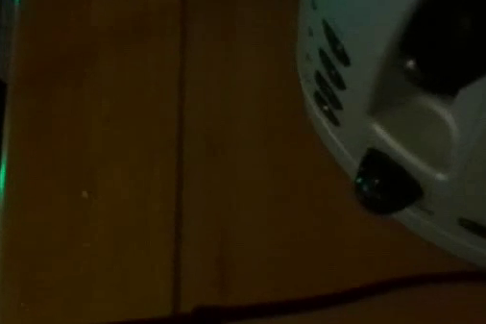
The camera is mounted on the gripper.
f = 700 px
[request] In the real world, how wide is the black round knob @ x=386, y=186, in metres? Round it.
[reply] Looks like 0.02 metres.
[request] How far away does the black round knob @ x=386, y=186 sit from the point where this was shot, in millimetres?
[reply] Around 236 millimetres.
